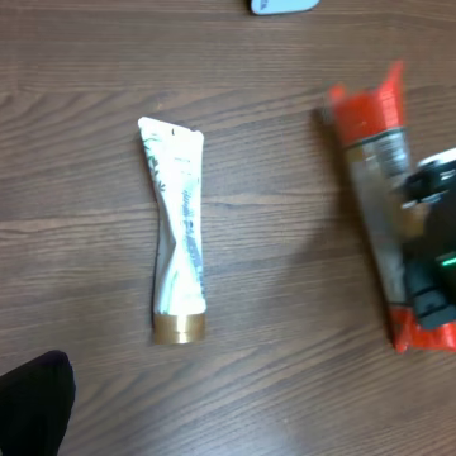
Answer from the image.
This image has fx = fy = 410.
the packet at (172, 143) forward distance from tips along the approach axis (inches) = 12.8
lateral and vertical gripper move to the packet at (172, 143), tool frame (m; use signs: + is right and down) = [-0.107, 0.029]
